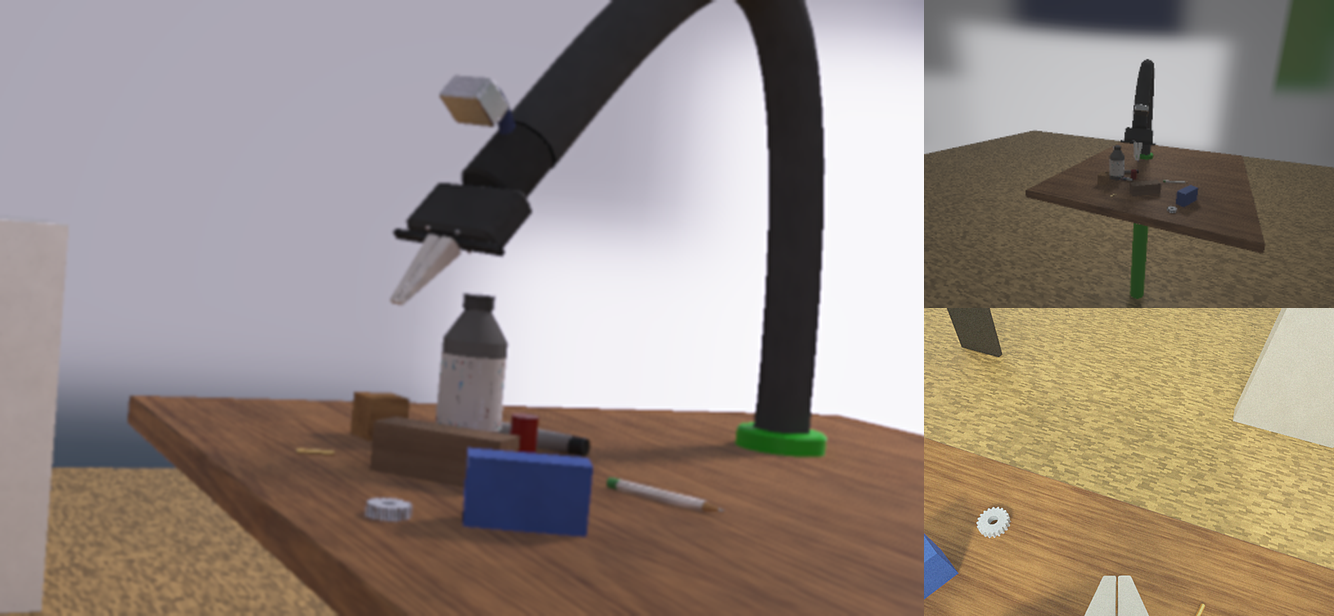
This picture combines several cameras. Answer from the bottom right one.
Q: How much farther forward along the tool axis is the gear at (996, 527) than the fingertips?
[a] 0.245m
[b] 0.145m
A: b
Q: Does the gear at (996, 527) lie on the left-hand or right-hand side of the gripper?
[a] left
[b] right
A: a
